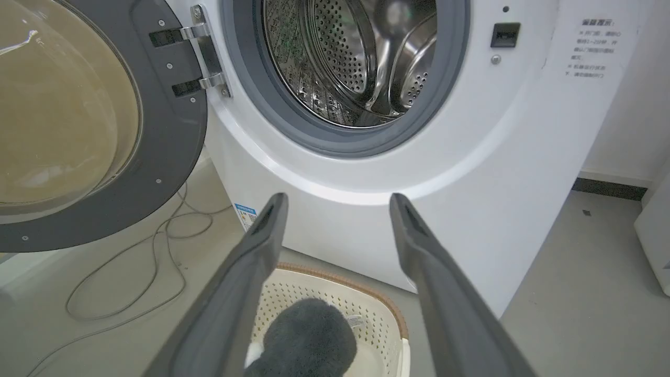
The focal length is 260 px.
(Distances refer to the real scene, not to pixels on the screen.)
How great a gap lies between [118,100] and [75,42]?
0.253 feet

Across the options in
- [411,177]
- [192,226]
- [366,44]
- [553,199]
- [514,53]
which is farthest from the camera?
[192,226]

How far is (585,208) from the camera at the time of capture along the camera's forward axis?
67.2cm

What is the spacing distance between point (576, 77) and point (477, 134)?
10.0 cm

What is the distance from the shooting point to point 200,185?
3.320 feet

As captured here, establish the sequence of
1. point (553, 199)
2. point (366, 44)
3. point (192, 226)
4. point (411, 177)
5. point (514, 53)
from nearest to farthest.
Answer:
point (514, 53) < point (553, 199) < point (411, 177) < point (366, 44) < point (192, 226)

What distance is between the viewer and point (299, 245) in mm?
604

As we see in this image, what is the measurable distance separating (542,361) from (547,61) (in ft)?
1.576

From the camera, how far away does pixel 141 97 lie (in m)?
0.362

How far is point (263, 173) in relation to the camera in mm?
503

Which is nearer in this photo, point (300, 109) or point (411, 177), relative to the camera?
point (411, 177)

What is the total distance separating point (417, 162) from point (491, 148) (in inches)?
3.63

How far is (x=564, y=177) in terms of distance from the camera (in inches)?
10.51

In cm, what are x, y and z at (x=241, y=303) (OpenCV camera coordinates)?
(-2.5, 3.1, 6.8)

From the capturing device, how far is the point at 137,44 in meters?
0.338

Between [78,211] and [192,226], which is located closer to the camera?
[78,211]

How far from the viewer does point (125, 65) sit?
0.339 meters

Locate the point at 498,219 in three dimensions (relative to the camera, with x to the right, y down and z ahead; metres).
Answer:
(0.213, 0.044, 0.330)

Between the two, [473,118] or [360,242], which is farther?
[360,242]

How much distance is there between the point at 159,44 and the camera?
356mm

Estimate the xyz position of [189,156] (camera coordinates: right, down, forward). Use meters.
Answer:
(-0.252, -0.051, 0.444)

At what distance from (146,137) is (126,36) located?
138 mm

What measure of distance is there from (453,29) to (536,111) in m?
0.115
